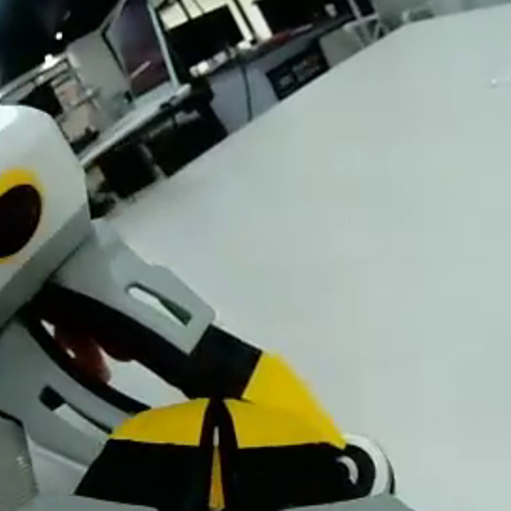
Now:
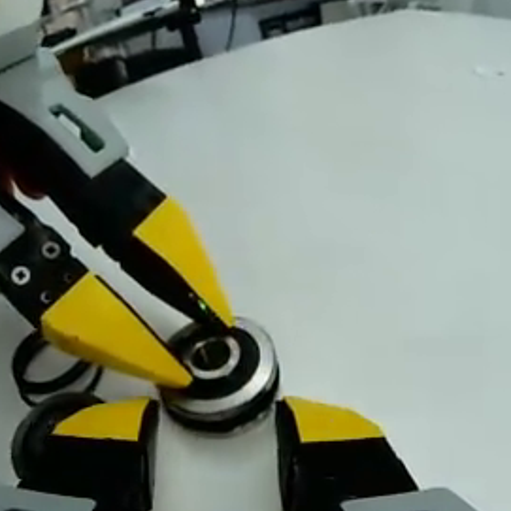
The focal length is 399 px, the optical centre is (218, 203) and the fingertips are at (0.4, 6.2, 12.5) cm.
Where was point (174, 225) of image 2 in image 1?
[277, 378]
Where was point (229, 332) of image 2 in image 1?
[343, 453]
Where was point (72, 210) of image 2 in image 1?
[173, 378]
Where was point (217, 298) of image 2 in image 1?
[326, 427]
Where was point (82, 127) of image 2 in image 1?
[161, 298]
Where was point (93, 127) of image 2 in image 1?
[173, 298]
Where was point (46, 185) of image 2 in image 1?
[137, 356]
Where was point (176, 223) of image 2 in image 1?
[278, 376]
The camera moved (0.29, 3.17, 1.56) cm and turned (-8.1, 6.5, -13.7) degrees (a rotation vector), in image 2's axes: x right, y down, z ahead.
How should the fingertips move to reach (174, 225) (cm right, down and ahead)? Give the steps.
In image 1: (277, 378)
Lens distortion: too large to triangulate
Depth by eye ≈ 13.2 cm
Right of the camera = (x - centre x) · depth / focal length = (174 - 218) · 13.2 / 399 = -1.5 cm
Down from the camera = (y - centre y) · depth / focal length = (225 - 203) · 13.2 / 399 = 0.7 cm
Offset = (right, down, depth) - fingertips = (-1.5, 0.7, 13.2) - (0.4, 6.2, 12.5) = (-1.9, -5.5, 0.7) cm
Between the fingers? no
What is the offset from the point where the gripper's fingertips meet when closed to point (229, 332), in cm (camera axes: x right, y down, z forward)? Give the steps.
In image 1: (343, 453)
Lens distortion: too large to triangulate
Depth by eye ≈ 13.1 cm
Right of the camera ≈ 0.4 cm
Down from the camera ≈ 4.4 cm
Offset = (right, down, depth) - fingertips = (0.4, 4.4, 13.1) - (0.4, 6.2, 12.5) = (0.0, -1.8, 0.6) cm
Between the fingers? maybe
